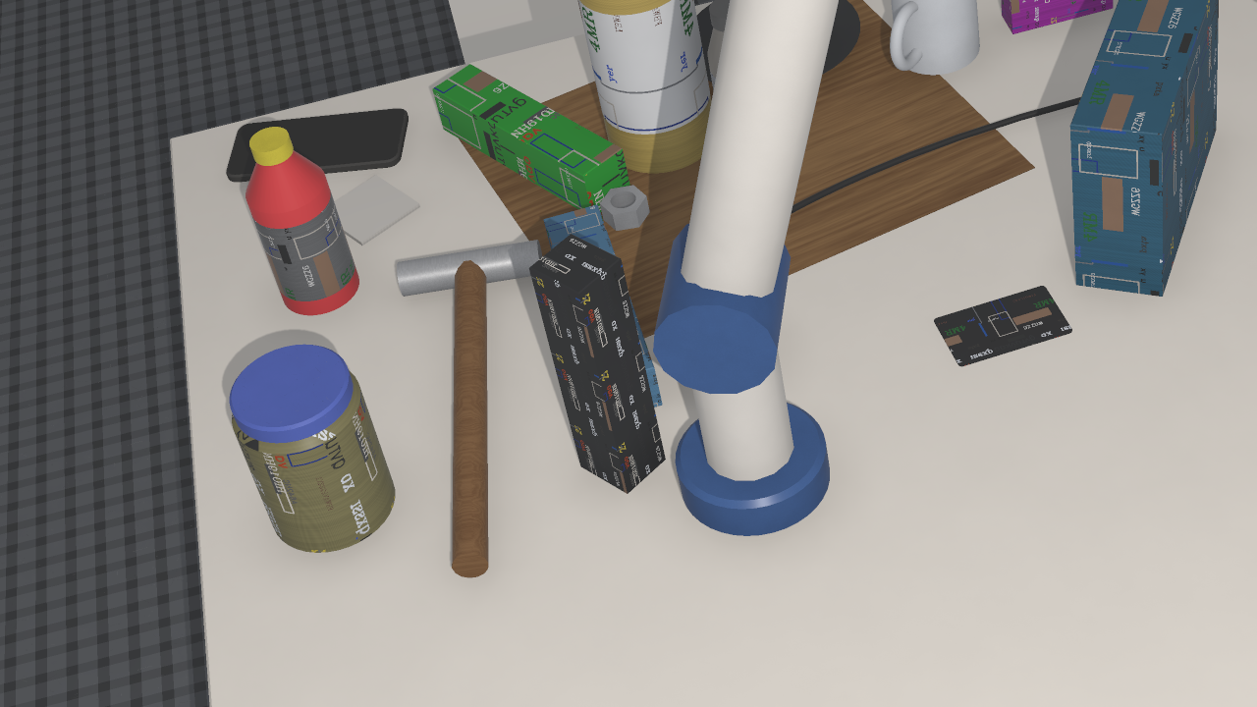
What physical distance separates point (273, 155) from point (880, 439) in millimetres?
493

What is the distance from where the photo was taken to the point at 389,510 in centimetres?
156.4

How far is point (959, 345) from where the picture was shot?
1600 millimetres

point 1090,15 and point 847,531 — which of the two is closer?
point 847,531

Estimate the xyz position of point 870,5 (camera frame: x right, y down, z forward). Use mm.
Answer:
(206, -297, 1914)

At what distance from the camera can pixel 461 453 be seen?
157.0cm

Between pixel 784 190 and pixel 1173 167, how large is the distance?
375 mm

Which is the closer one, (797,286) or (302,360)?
(302,360)

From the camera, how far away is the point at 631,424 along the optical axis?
1520 millimetres

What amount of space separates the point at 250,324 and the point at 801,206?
1.435ft

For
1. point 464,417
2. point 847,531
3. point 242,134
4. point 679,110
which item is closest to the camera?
point 847,531

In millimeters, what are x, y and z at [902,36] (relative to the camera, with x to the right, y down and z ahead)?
(218, -251, 1779)

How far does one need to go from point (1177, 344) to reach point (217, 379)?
71.0 cm

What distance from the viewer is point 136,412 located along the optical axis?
2863mm

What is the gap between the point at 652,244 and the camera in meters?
1.735

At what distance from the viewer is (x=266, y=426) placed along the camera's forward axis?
1474mm

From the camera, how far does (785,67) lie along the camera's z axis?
49.15 inches
